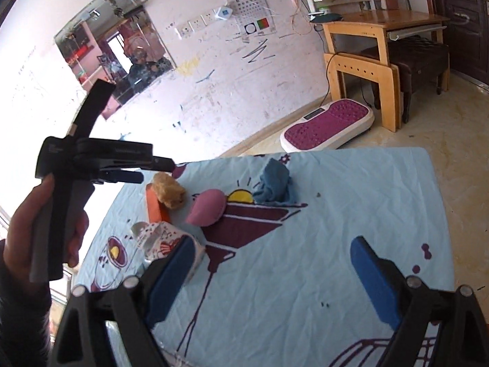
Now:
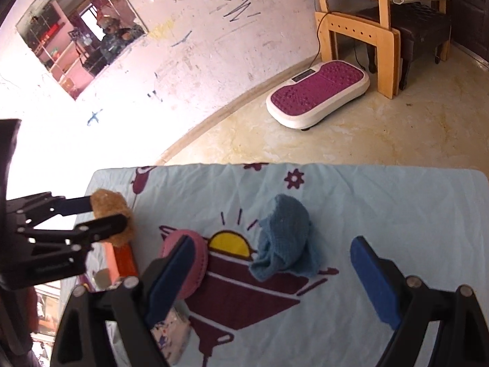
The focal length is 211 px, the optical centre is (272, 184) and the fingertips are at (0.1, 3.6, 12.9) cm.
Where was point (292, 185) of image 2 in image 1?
[282, 162]
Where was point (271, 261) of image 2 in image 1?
[264, 191]
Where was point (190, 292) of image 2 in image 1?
[209, 223]
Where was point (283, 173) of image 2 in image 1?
[278, 157]
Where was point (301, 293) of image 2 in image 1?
[283, 219]
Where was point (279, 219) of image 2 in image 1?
[270, 168]
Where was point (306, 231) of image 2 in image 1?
[286, 179]
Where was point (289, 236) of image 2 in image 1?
[275, 178]
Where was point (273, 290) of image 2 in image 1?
[266, 218]
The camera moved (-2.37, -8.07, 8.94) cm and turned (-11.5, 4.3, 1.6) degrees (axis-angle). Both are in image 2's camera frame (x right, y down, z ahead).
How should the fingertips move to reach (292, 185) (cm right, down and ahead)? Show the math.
Match in image 1: (282, 162)
Lens distortion: small
Corrected for the turn = (282, 162) rotated by (11.5, -4.3, -1.6) degrees = (265, 118)
Parallax in y = 118 - 185 = -67 px
Pixels from centre = 118 - 184 = -66 px
Depth = (focal length * move down - pixels from centre * move ahead) / parallax = (211 * (-8.07) - (-66) * 8.94) / (-67) = (-1702.77 - (-590.04)) / (-67) = -1112.73 / (-67) = 16.6 cm
Right of the camera = (x - centre x) * depth / focal length = (292 - 272) * 16.6 / 211 = 1.6 cm
Down from the camera = (y - centre y) * depth / focal length = (185 - 184) * 16.6 / 211 = 0.1 cm
Offset = (right, down, depth) - fingertips = (1.6, 0.1, 16.6) - (0.1, 3.6, 12.9) = (1.5, -3.5, 3.7) cm
Between the fingers? no
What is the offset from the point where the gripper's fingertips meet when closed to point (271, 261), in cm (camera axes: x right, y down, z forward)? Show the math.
Match in image 1: (264, 191)
Lens distortion: small
Corrected for the turn = (264, 191) rotated by (11.5, -4.3, -1.6) degrees = (247, 149)
Parallax in y = 149 - 261 = -112 px
Pixels from centre = 149 - 184 = -35 px
Depth = (focal length * move down - pixels from centre * move ahead) / parallax = (211 * (-8.07) - (-35) * 8.94) / (-112) = (-1702.77 - (-312.9)) / (-112) = -1389.87 / (-112) = 12.4 cm
Right of the camera ~ -0.1 cm
Down from the camera ~ 4.8 cm
Offset = (right, down, depth) - fingertips = (-0.1, 4.8, 12.4) - (0.1, 3.6, 12.9) = (-0.2, 1.2, -0.5) cm
Between the fingers? yes
